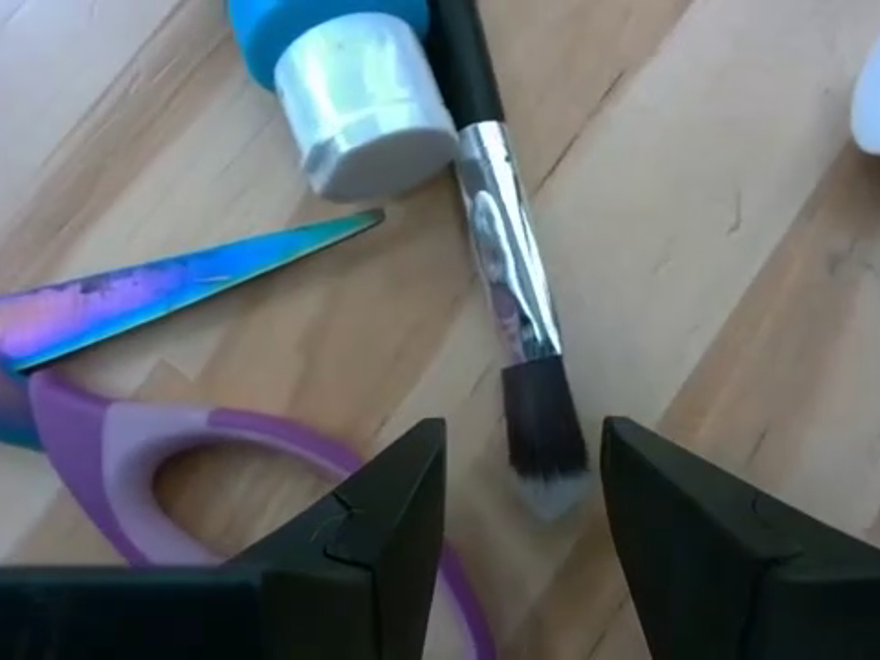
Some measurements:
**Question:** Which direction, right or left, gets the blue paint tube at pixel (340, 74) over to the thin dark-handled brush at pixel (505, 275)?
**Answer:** Right

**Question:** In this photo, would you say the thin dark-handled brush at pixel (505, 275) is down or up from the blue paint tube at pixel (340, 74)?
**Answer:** Down

